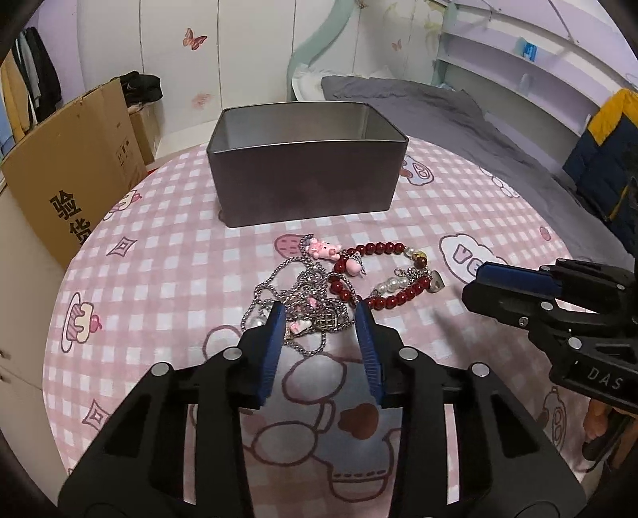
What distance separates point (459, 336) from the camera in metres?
0.134

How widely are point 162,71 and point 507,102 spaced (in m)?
1.969

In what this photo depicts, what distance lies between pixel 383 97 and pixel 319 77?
1.190 feet

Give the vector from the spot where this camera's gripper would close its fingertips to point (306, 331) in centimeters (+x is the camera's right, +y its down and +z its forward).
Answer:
(-0.7, 1.4, 0.4)

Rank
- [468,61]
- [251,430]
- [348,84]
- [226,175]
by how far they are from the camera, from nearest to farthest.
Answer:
[251,430] → [226,175] → [348,84] → [468,61]

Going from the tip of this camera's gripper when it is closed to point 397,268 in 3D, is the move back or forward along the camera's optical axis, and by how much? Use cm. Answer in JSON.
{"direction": "forward", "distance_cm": 3.8}

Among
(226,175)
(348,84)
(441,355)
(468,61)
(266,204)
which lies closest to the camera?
(441,355)

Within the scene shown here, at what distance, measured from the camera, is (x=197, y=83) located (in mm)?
937

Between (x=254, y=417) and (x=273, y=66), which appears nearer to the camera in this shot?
(x=254, y=417)

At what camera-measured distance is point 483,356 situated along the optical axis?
0.404 feet

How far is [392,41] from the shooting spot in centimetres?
111.5

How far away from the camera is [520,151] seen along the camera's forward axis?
0.860m

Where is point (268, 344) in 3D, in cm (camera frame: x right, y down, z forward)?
(-1.9, 3.7, 8.5)

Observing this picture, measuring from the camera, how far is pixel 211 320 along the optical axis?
134 millimetres

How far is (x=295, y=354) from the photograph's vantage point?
4.96 inches

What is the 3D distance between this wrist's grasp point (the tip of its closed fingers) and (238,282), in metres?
0.059

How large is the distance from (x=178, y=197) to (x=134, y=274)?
0.299ft

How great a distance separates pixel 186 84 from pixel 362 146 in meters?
1.270

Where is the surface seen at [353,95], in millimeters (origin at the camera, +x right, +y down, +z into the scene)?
(155, -708, 1008)

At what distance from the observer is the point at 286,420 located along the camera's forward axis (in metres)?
0.101

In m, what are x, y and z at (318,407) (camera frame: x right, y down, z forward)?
(-0.001, 0.083, 0.107)

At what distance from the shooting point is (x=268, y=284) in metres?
0.154

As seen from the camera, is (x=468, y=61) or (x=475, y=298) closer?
(x=475, y=298)

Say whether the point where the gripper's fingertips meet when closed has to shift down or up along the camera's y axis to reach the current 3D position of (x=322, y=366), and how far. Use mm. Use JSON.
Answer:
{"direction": "down", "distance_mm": 31}

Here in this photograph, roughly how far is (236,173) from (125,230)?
5.17 inches

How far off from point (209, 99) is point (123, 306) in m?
1.290
